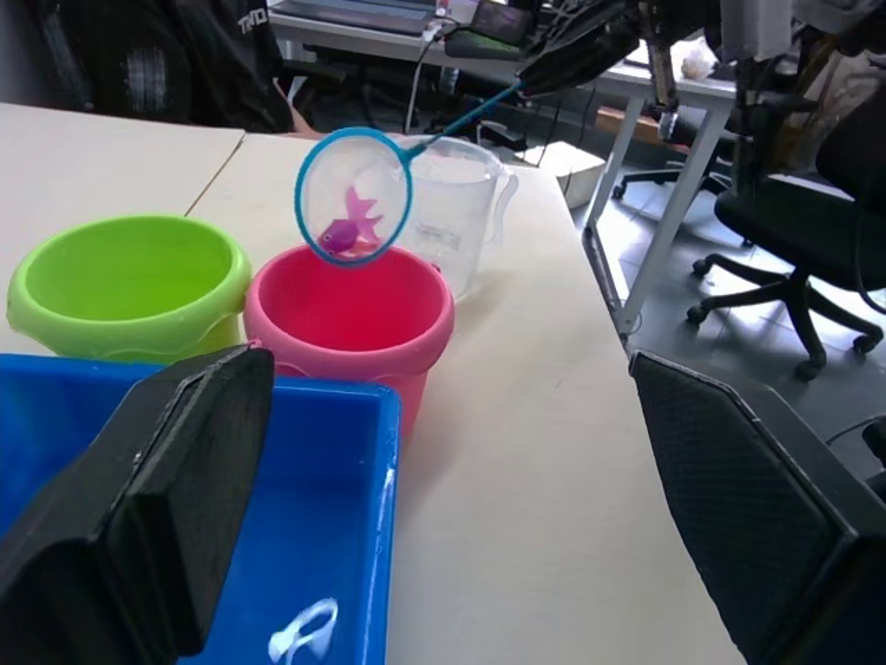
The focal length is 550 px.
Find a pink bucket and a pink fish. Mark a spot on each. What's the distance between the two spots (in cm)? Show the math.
Pink bucket: at (392, 305), depth: about 32.2 cm
Pink fish: at (339, 238), depth: about 28.5 cm
Offset across the image: about 4.1 cm
Depth offset = 32.2 - 28.5 = 3.7 cm
Straight-line distance = sqrt(offset across the image^2 + depth offset^2) = sqrt(4.1^2 + 3.7^2) = 5.5 cm
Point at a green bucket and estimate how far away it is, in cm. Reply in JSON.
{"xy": [87, 284], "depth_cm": 30.1}
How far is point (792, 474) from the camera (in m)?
0.06
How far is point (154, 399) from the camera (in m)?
0.07
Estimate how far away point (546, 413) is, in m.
0.36
